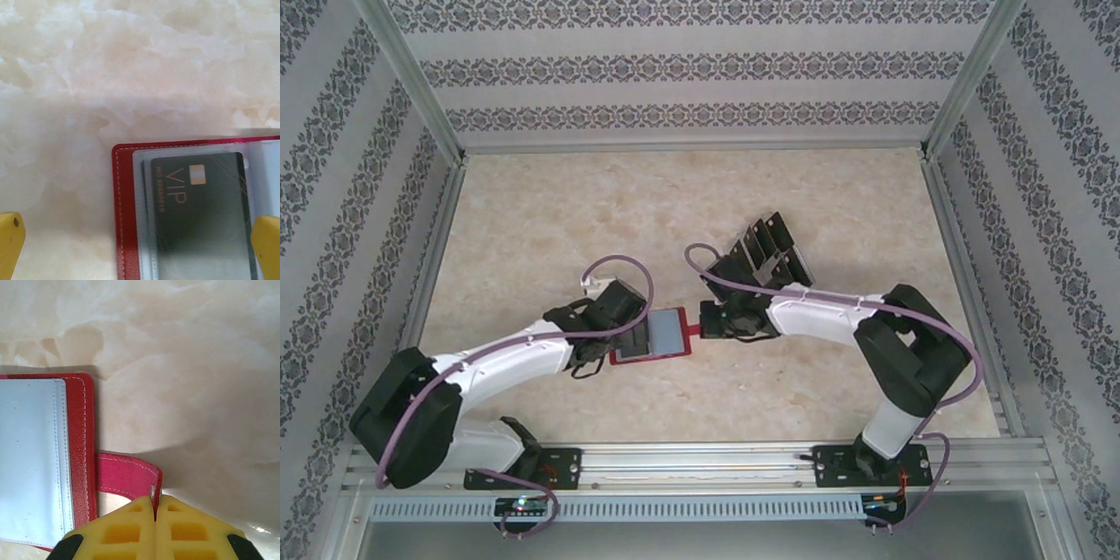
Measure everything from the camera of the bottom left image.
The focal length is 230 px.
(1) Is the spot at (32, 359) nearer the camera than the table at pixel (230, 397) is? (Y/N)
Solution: N
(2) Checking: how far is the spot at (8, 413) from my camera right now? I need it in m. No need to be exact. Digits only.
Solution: 0.13
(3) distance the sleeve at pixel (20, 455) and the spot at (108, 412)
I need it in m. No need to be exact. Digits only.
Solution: 0.06
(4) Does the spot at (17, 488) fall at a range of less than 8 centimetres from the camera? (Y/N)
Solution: N
